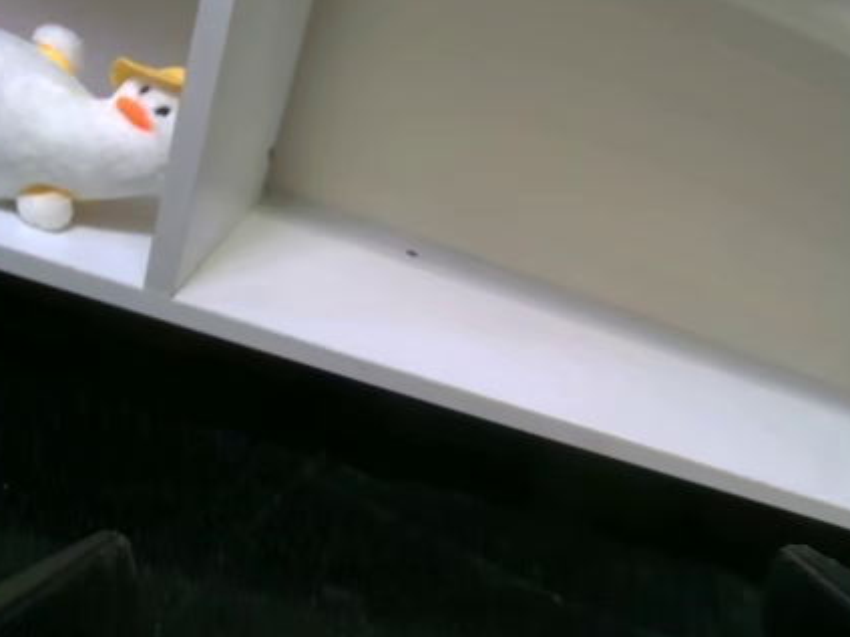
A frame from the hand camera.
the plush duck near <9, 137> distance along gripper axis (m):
0.226
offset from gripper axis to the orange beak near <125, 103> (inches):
6.2 left, 1.1 up
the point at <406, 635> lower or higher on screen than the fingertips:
lower
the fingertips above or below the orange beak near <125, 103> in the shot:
below
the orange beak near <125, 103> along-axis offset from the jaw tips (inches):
9.9
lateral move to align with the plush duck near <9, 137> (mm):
203 left
